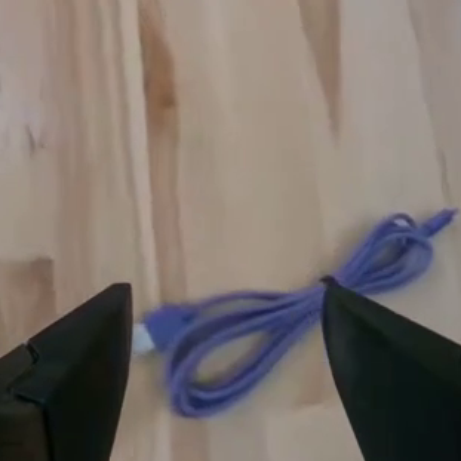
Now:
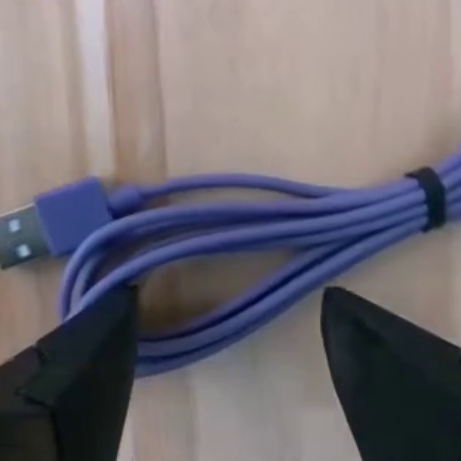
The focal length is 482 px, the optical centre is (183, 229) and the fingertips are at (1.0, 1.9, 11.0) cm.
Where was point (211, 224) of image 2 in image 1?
[226, 322]
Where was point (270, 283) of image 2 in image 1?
[256, 358]
